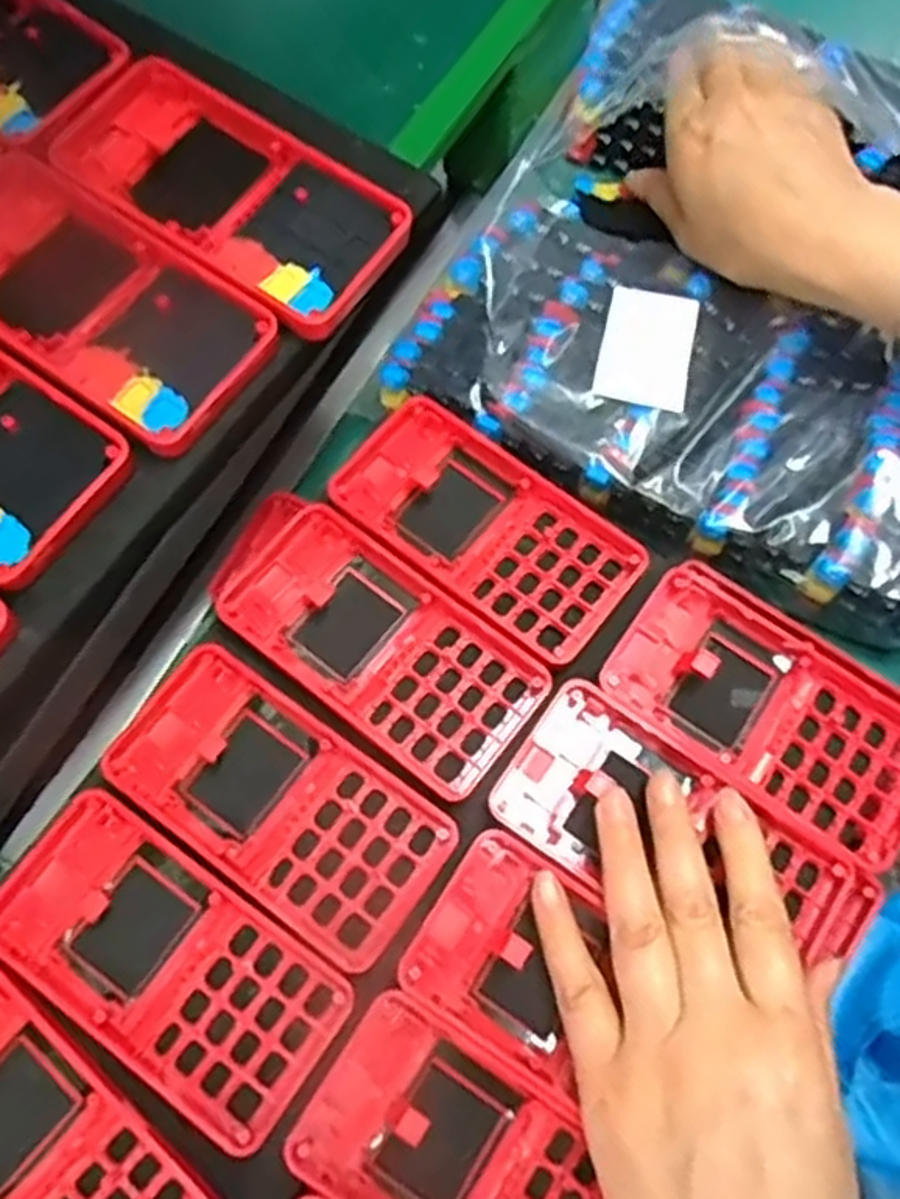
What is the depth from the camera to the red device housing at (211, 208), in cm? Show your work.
Edges: (99, 94), (374, 283)
Actual size parallel to the image plane ≈ 12.1 cm
Size in the image = √((374 − 99)² + (283 − 94)²) = 334 px
Focal length ≈ 960 px
Distance = focal length × actual size / size in the image = 960 × 12.1 / 334 = 34.8 cm
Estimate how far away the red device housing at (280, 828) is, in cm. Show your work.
Edges: (151, 697), (414, 908)
Actual size parallel to the image plane ≈ 12.2 cm
Size in the image = √((414 − 151)² + (908 − 697)²) = 337 px
Distance = focal length × actual size / size in the image = 960 × 12.2 / 337 = 34.8 cm
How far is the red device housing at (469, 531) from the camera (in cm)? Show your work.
Edges: (365, 440), (608, 618)
Actual size parallel to the image plane ≈ 12.2 cm
Size in the image = √((608 − 365)² + (618 − 440)²) = 301 px
Distance = focal length × actual size / size in the image = 960 × 12.2 / 301 = 38.9 cm
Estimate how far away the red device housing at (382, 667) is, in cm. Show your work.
Edges: (253, 526), (517, 735)
Actual size parallel to the image plane ≈ 13.0 cm
Size in the image = √((517 − 253)² + (735 − 526)²) = 337 px
Distance = focal length × actual size / size in the image = 960 × 13.0 / 337 = 37.0 cm
